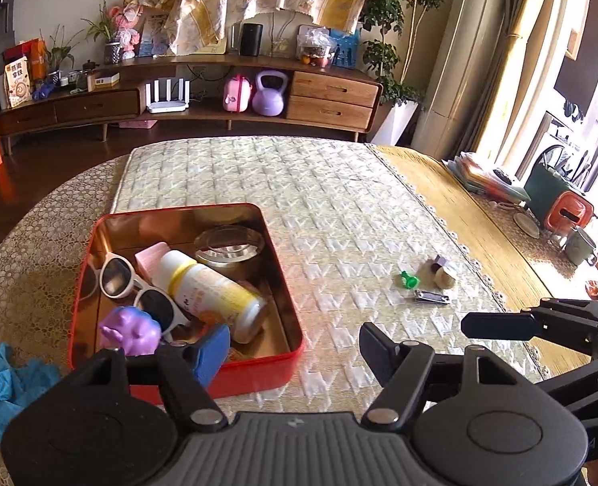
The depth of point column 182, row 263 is two hundred fifty-eight millimetres.
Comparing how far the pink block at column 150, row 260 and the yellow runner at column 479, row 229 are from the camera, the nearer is the pink block.
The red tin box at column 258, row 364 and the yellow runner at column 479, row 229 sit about five hundred four millimetres from each other.
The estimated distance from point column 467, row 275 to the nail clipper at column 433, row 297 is one hundred one millimetres.
